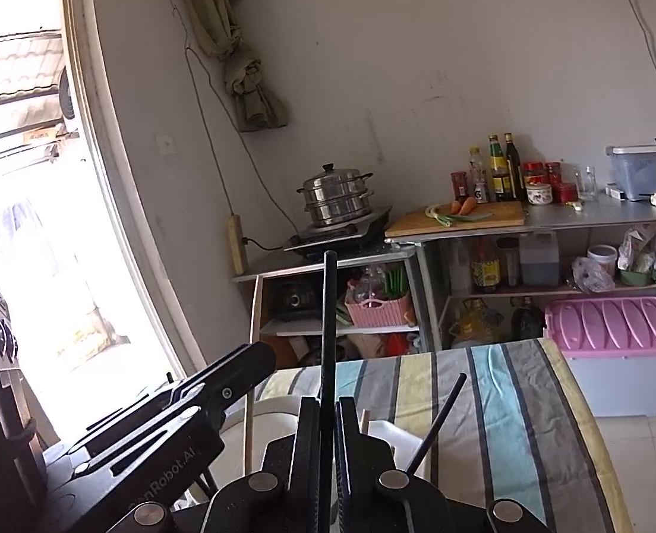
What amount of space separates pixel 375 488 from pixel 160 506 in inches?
1.93

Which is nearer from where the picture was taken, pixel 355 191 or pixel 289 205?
pixel 355 191

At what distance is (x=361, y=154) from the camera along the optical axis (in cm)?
155.4

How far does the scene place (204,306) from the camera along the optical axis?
131.1 centimetres

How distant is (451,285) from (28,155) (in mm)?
3294

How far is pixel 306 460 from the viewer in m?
0.08

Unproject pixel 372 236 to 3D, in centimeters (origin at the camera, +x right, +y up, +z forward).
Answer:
(15.9, 11.0, 131.3)

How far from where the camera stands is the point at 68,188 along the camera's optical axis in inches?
95.52

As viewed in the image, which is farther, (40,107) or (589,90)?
(40,107)

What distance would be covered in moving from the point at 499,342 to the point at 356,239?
756 mm

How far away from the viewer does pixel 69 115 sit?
1806mm

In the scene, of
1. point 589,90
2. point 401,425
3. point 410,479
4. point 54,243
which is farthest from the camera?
point 54,243

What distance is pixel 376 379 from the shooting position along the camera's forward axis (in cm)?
48.0

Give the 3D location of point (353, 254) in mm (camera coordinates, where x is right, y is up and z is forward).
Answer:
(85, 40, 1212)

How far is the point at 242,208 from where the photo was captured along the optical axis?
1521 mm

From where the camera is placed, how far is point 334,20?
1374mm

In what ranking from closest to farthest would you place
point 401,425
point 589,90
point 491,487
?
point 491,487, point 401,425, point 589,90

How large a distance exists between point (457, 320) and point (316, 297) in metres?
0.57

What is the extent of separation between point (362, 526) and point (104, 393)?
9.741 feet

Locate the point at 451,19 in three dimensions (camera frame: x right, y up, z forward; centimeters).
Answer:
(49.8, 103.1, 118.5)

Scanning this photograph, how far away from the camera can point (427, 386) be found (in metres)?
0.44

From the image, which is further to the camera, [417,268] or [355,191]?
[355,191]

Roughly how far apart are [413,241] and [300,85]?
961 mm
